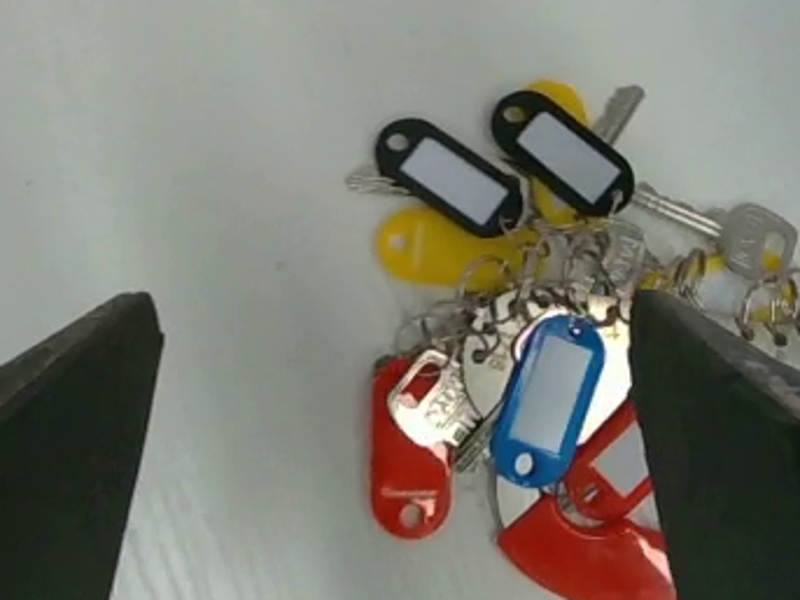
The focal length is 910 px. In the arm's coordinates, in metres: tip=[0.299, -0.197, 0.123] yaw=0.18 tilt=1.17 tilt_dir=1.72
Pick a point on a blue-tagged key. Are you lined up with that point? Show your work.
Blue-tagged key: at (537, 435)
Going straight down, the gripper lands at: (364, 375)
Gap right in the picture: about 0.046 m
Gap up in the picture: about -0.016 m
Picture right, in the arm's axes = (cos(yaw), sin(yaw)) = (cos(0.18), sin(0.18)) = (0.984, 0.179)
Picture up, in the arm's axes = (-sin(yaw), cos(yaw)) = (-0.179, 0.984)
Move = gap right * picture right + gap up * picture up = 0.046 * (0.984, 0.179) + (-0.016) * (-0.179, 0.984) = (0.048, -0.008) m
Goal = tip + move = (0.299, -0.197) + (0.048, -0.008) = (0.347, -0.205) m
Length of the move = sqrt(0.048^2 + (-0.008)^2) = 0.049 m
Lined up (within 0.02 m)? 0.049 >= 0.02, so no
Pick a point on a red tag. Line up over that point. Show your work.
Red tag: at (406, 475)
Going straight down, the gripper lands at: (364, 375)
Gap right in the picture: about 0.010 m
Gap up in the picture: about -0.026 m
Picture right, in the arm's axes = (cos(yaw), sin(yaw)) = (cos(0.18), sin(0.18)) = (0.984, 0.179)
Picture up, in the arm's axes = (-sin(yaw), cos(yaw)) = (-0.179, 0.984)
Move = gap right * picture right + gap up * picture up = 0.010 * (0.984, 0.179) + (-0.026) * (-0.179, 0.984) = (0.014, -0.024) m
Goal = tip + move = (0.299, -0.197) + (0.014, -0.024) = (0.313, -0.221) m
Length of the move = sqrt(0.014^2 + (-0.024)^2) = 0.028 m
Already lined up (within 0.02 m)? 0.028 >= 0.02, so no
